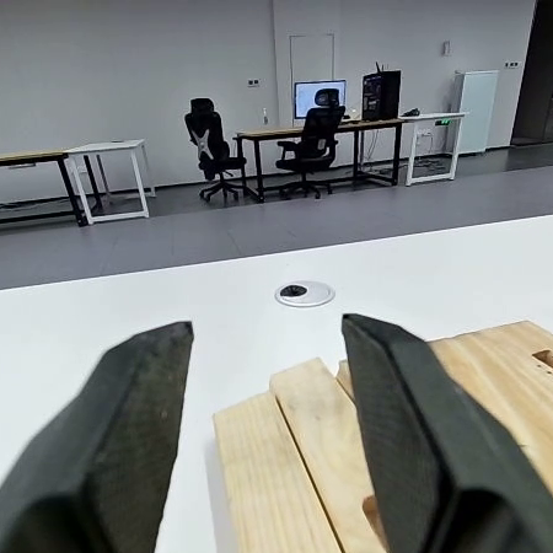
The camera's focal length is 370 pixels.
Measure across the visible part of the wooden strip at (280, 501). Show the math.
True size ≈ 3.6 cm
Edge pixels: (233, 522), (314, 488)
Size in the image = √((314 - 233)² + (522 - 488)²) = 88 px
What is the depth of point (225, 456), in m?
0.18
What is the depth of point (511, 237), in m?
0.48
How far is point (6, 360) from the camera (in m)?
0.30
